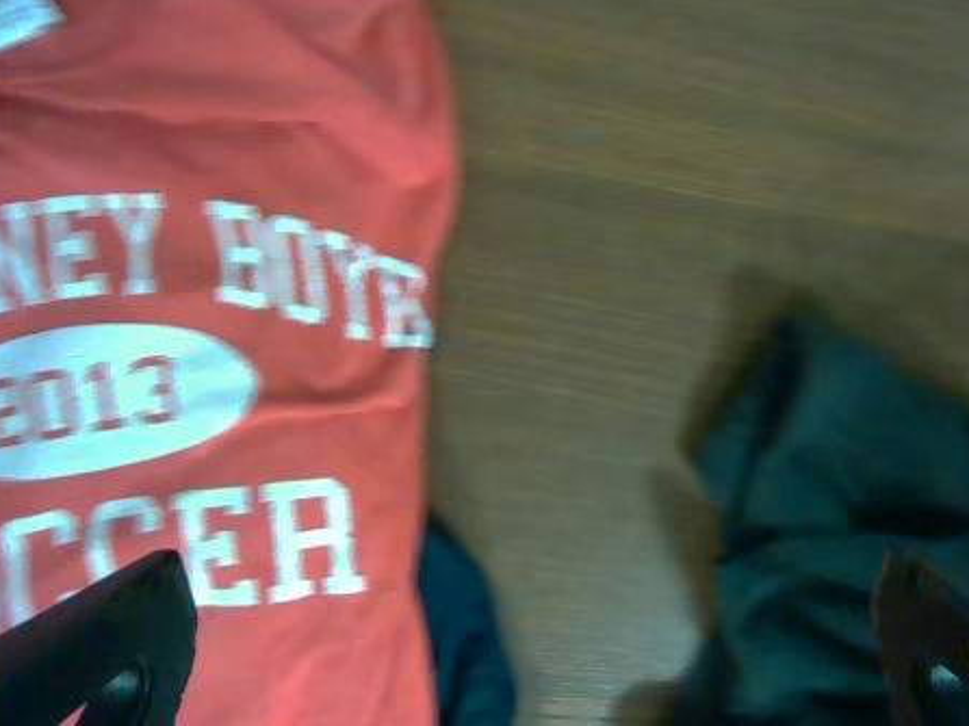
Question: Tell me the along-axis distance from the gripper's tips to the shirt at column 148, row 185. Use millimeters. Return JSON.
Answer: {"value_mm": 206}

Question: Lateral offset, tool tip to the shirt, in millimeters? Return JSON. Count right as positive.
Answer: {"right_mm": -155}

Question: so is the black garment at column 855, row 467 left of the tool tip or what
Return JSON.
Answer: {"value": false}

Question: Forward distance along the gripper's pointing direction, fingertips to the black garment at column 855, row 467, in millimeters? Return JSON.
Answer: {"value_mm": 199}

